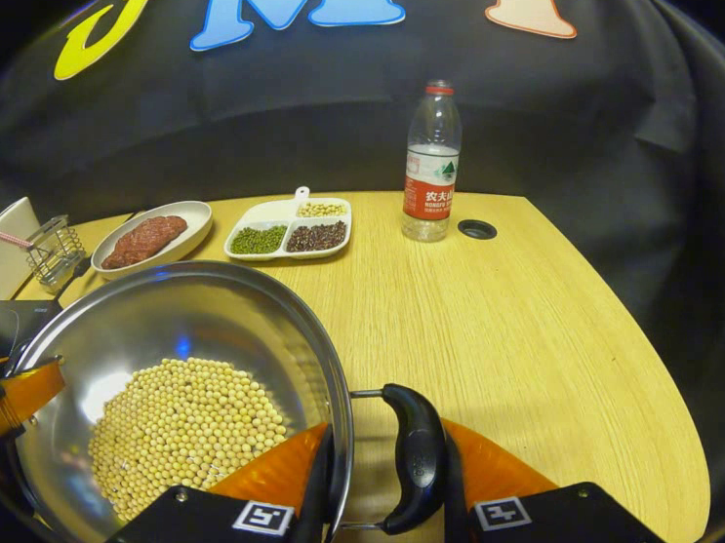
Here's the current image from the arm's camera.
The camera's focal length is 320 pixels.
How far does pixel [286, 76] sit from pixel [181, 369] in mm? About 479 millimeters.
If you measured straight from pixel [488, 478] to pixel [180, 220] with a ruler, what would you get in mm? About 538 millimeters.
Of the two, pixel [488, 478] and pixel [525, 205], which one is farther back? Pixel [525, 205].
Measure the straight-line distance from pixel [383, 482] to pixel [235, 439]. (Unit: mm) About 101 millimeters.
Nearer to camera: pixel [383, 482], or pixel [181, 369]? Pixel [383, 482].
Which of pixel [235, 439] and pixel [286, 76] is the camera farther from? Pixel [286, 76].
